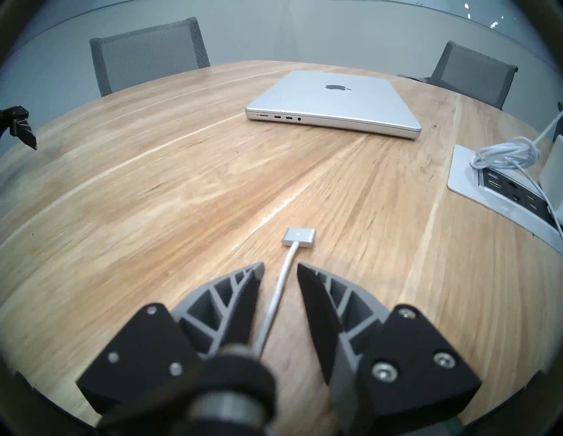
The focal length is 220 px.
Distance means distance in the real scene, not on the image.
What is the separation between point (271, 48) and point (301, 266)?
283.1cm

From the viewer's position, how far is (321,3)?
184.6cm

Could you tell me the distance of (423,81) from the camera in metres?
1.070

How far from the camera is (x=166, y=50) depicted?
74.8cm

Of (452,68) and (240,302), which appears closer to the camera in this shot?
(240,302)

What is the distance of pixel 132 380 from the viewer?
0.042m

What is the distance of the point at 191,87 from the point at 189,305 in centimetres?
51.7

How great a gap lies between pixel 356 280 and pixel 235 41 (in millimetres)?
2490

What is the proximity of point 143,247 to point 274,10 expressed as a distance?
9.576 feet

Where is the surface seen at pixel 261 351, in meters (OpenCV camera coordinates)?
(-0.007, 0.061, 0.088)

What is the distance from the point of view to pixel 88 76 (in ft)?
3.705

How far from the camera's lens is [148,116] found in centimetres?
31.7

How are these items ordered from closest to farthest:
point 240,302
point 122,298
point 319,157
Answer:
point 240,302
point 122,298
point 319,157

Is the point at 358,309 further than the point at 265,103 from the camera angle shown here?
No

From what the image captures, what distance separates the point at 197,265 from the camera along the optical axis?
0.120m

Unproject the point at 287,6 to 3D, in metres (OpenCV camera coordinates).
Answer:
(0.101, -2.340, 2.054)

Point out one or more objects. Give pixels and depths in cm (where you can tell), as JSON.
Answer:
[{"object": "port", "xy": [263, 115], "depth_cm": 26.9}, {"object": "MacBook", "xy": [335, 100], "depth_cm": 29.6}, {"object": "bench", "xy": [182, 194], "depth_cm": 16.8}, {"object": "charging cable", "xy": [279, 292]}]

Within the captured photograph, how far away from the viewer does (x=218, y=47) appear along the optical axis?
1778 mm
